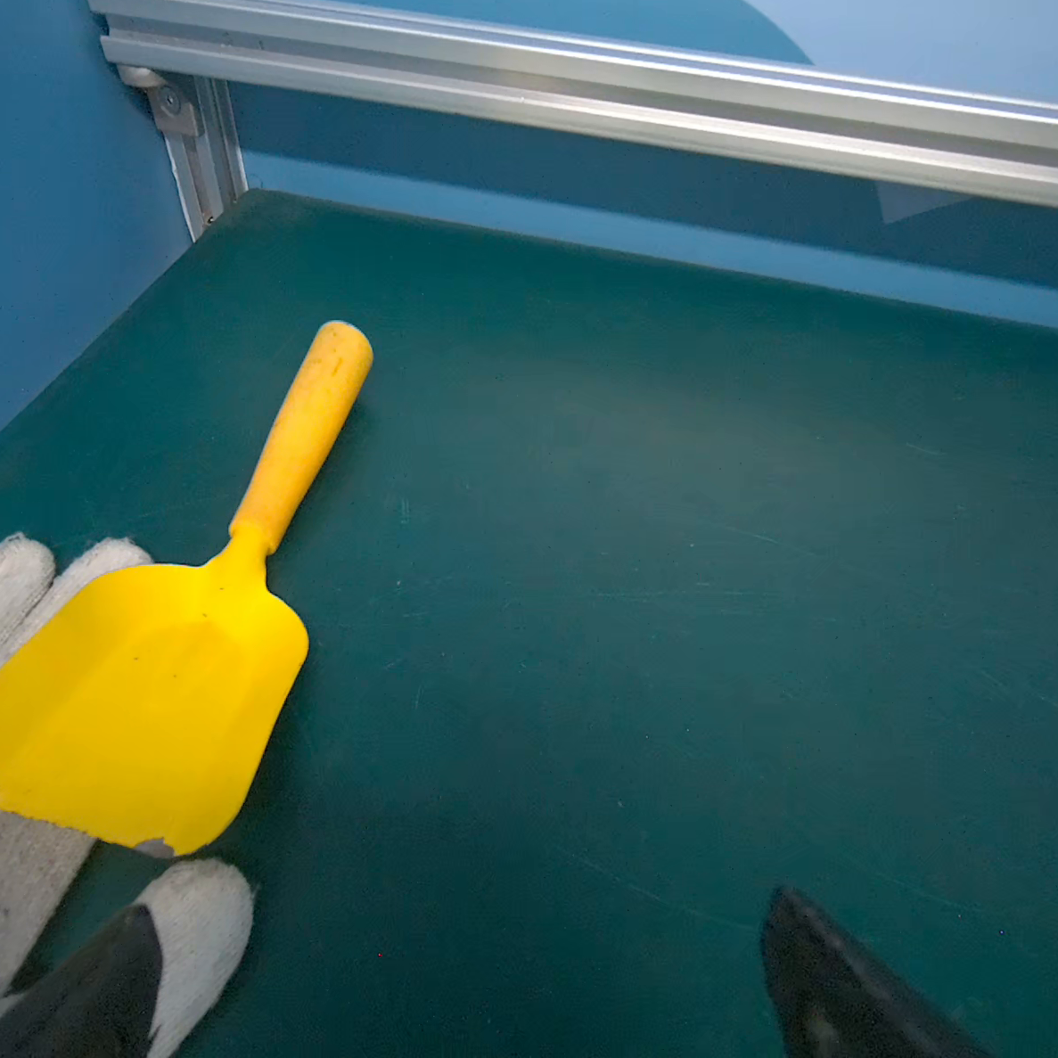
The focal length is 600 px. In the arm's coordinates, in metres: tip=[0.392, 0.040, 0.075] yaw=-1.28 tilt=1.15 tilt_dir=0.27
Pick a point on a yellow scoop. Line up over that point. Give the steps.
Yellow scoop: pixel (114, 733)
Where the gripper would land: (433, 984)
Offset right in the picture ~ -0.083 m
Offset up in the picture ~ 0.048 m
Picture right, in the arm's axes = (cos(yaw), sin(yaw)) = (cos(-1.28), sin(-1.28)) = (0.287, -0.958)
Picture up, in the arm's axes = (-sin(yaw), cos(yaw)) = (0.958, 0.287)
Move = offset right * picture right + offset up * picture up = -0.083 * (0.287, -0.958) + 0.048 * (0.958, 0.287) = (0.022, 0.093) m
Goal = tip + move = (0.392, 0.040) + (0.022, 0.093) = (0.414, 0.133) m
Distance to move = sqrt(0.022**2 + 0.093**2) = 0.096 m
Lined up before the move (within 0.02 m)? 0.096 >= 0.02, so no
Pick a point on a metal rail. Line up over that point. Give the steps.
Metal rail: pixel (1012, 150)
Where the gripper would land: (433, 984)
Offset right in the picture ~ 0.249 m
Offset up in the picture ~ 0.280 m
Picture right, in the arm's axes = (cos(yaw), sin(yaw)) = (cos(-1.28), sin(-1.28)) = (0.287, -0.958)
Picture up, in the arm's axes = (-sin(yaw), cos(yaw)) = (0.958, 0.287)
Move = offset right * picture right + offset up * picture up = 0.249 * (0.287, -0.958) + 0.280 * (0.958, 0.287) = (0.340, -0.158) m
Goal = tip + move = (0.392, 0.040) + (0.340, -0.158) = (0.732, -0.118) m
Distance to move = sqrt(0.340**2 + (-0.158)**2) = 0.375 m
Lined up before the move (within 0.02 m)? 0.375 >= 0.02, so no
